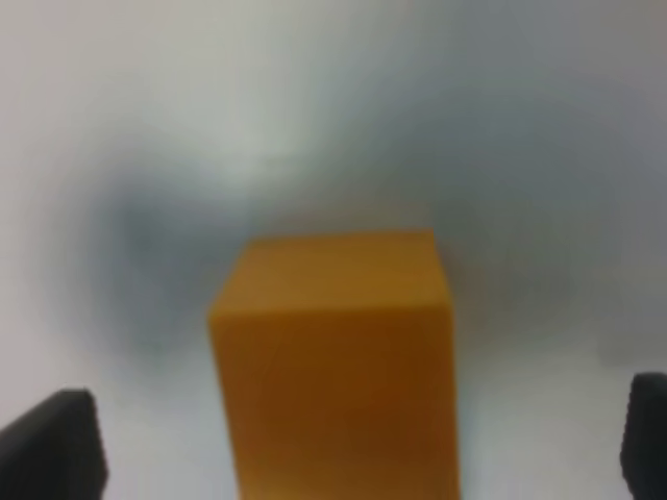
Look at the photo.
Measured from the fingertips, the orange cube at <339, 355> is 0.01 m away.
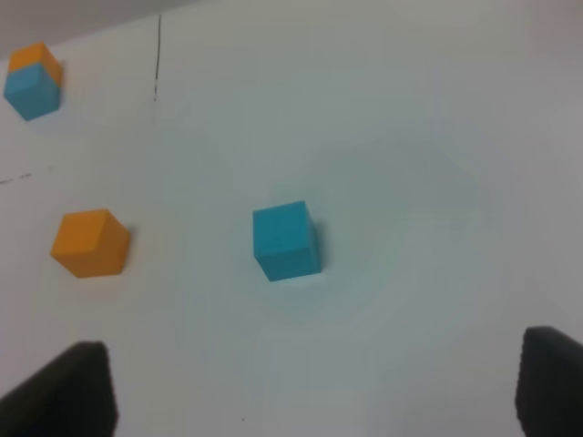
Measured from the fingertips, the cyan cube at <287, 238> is 0.25 m away.
